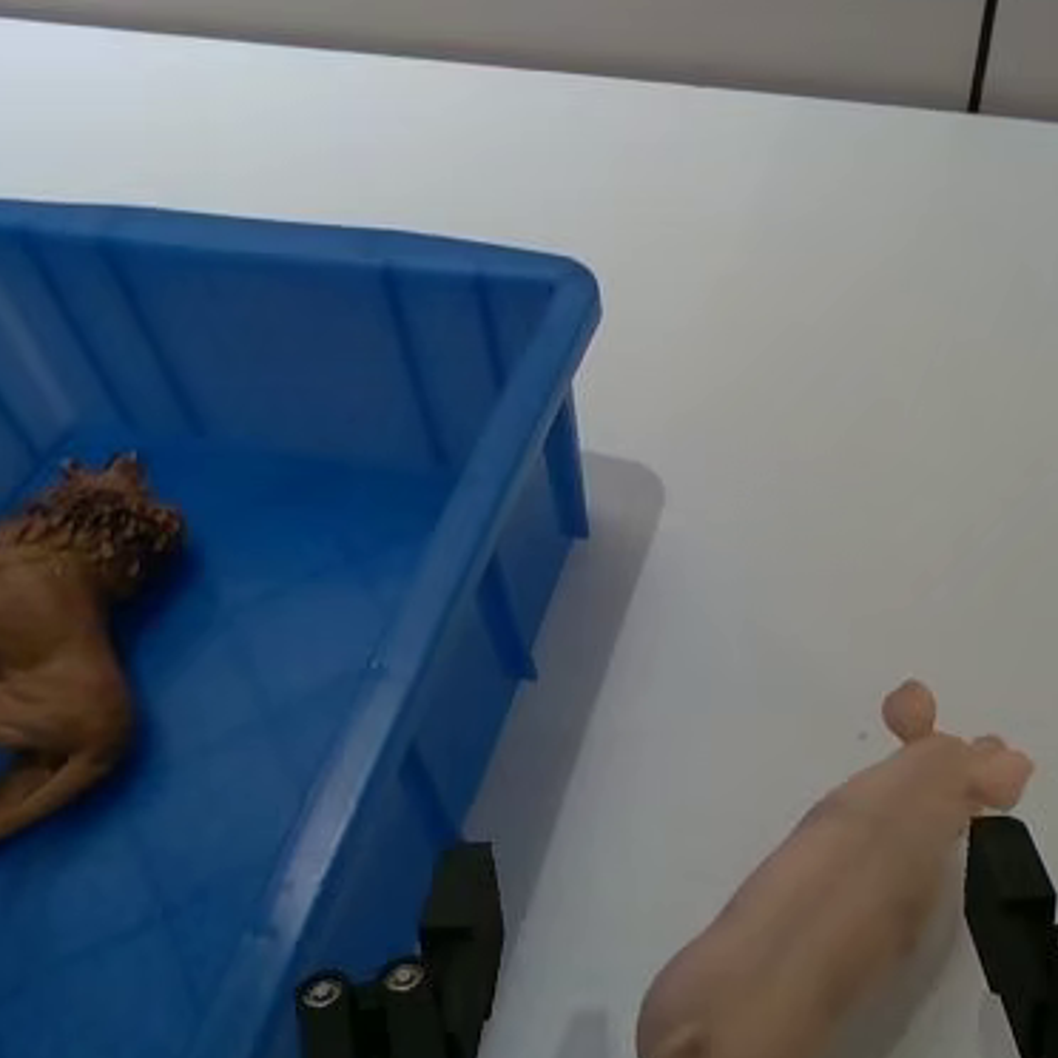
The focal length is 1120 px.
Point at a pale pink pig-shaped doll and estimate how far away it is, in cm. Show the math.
Location: (740, 1016)
Endpoints: (764, 862), (896, 961)
Apparent span = sqrt((896 - 764)**2 + (961 - 862)**2) = 165 px
True span ~ 2.8 cm
Depth = focal length * true span / apparent span = 1120 * 2.8 / 165 = 19.0 cm
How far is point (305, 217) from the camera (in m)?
0.41
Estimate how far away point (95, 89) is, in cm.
46.8
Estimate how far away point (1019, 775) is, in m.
0.21
